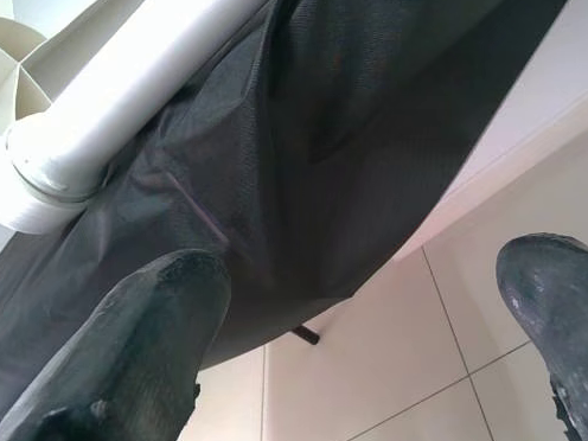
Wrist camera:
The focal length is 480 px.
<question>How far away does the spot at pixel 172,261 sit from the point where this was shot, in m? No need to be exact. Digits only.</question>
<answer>0.09</answer>
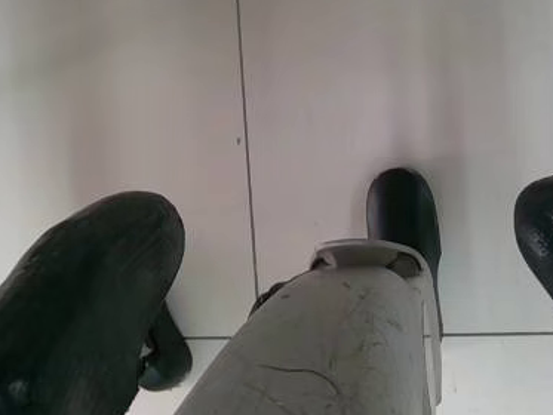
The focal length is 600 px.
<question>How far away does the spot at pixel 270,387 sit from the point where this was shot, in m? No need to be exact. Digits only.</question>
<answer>0.15</answer>
